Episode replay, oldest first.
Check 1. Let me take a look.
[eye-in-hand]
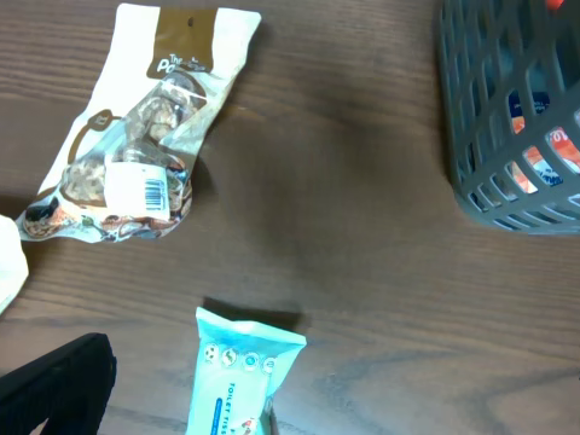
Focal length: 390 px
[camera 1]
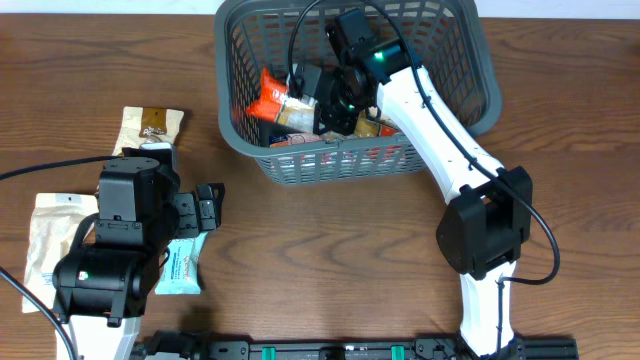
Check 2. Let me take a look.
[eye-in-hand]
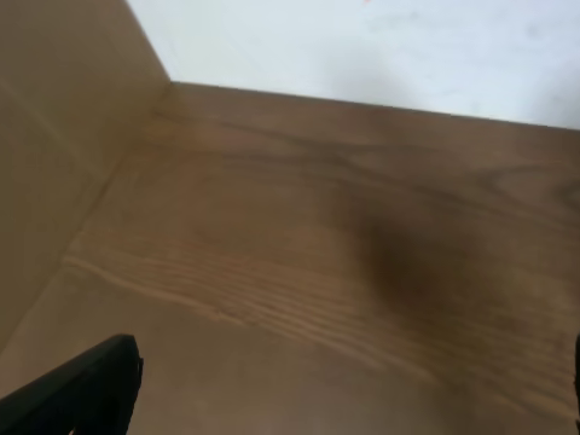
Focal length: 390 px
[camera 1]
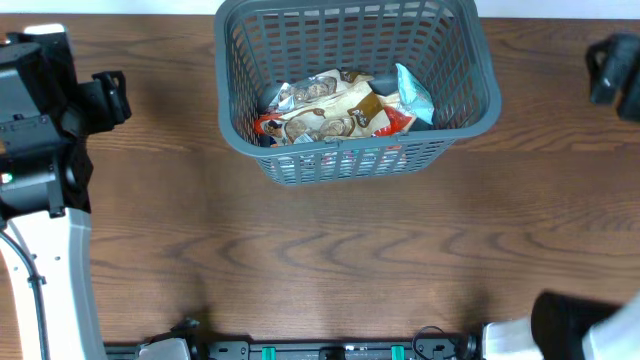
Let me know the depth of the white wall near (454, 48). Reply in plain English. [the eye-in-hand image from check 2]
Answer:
The white wall near (454, 48) is at a depth of 456 mm.
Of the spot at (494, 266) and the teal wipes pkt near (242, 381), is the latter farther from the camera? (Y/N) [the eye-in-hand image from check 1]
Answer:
N
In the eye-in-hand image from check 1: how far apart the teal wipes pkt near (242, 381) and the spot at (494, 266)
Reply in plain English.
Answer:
Straight-line distance, the teal wipes pkt near (242, 381) to the spot at (494, 266): 218 mm.
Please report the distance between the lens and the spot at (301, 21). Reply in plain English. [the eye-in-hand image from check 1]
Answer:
The range from the camera to the spot at (301, 21) is 370 mm.
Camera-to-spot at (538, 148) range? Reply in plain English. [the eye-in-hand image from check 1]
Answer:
The range from the camera to the spot at (538, 148) is 184 mm.
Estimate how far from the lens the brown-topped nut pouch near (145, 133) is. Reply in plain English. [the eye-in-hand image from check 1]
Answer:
The depth of the brown-topped nut pouch near (145, 133) is 307 mm.
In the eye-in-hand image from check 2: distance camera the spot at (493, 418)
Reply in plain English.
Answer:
Measured from the camera, the spot at (493, 418) is 358 mm away.
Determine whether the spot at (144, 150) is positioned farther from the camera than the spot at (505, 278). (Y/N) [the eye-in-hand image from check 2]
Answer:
Y
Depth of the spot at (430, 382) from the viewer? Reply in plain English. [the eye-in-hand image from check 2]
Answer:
Looking through the camera, the spot at (430, 382) is about 385 mm away.
